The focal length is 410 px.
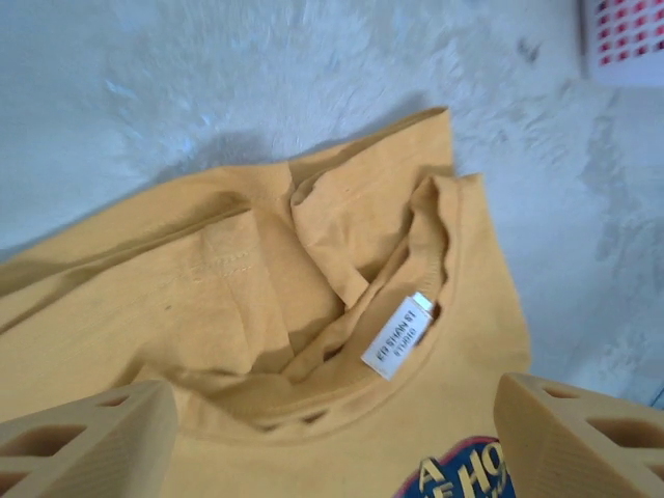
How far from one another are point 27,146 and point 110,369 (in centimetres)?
8.4

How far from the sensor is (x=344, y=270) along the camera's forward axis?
0.637 feet

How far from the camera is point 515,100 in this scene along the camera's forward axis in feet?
0.995

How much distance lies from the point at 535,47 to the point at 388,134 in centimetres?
18.6

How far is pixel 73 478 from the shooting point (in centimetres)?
6.0

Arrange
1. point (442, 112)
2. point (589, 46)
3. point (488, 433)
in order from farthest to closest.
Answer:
point (589, 46)
point (488, 433)
point (442, 112)

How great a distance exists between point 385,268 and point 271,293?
0.211 ft

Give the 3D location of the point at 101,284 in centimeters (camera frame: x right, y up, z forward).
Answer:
(-8.1, -1.4, 14.4)

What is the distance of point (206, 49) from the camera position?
17.1cm

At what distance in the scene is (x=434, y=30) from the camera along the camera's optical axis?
0.815 ft

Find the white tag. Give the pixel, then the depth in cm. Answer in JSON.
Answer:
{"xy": [397, 337], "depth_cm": 19.8}

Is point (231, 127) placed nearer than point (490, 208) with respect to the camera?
Yes

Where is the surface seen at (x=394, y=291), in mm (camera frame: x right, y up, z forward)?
(34, -23, 208)

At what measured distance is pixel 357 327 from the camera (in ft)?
0.667

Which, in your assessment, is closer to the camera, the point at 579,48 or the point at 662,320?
the point at 579,48

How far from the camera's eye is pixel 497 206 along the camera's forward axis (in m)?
0.300

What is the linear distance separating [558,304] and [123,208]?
0.364 m

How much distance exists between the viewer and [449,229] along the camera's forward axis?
0.227 m
